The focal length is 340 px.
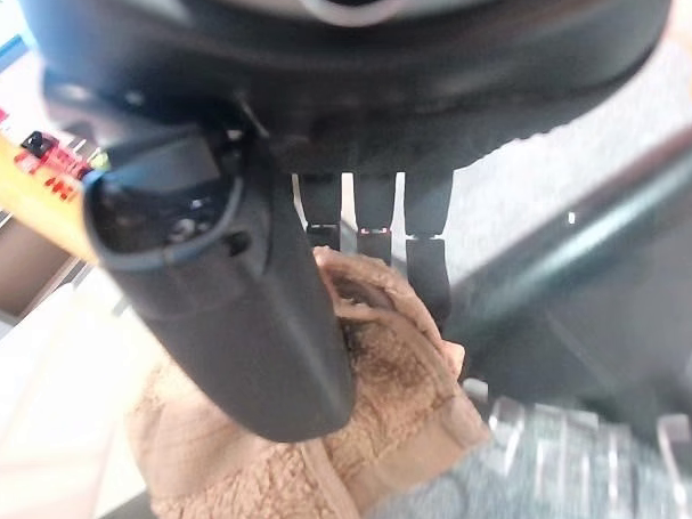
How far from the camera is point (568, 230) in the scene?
0.502 feet

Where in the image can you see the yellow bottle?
(24, 177)

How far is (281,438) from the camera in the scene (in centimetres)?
8.6

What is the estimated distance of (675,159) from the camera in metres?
0.141

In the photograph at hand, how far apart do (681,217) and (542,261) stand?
0.054 m

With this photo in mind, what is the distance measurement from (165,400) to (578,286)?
0.167 m

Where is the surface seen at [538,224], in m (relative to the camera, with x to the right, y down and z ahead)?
(0.090, -0.016, 0.161)

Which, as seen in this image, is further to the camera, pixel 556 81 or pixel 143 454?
pixel 143 454

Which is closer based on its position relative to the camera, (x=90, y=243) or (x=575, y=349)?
(x=90, y=243)

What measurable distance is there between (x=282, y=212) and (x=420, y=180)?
0.049 m

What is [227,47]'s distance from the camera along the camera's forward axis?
0.045m

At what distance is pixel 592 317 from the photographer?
0.478ft

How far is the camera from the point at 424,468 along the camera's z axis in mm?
96

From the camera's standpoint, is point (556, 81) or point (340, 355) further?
point (340, 355)

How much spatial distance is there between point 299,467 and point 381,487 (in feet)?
0.085

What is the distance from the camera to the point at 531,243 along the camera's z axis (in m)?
0.156

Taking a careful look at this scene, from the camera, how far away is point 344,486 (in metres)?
0.096

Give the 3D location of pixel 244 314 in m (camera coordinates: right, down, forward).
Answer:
(-0.018, 0.010, 0.061)
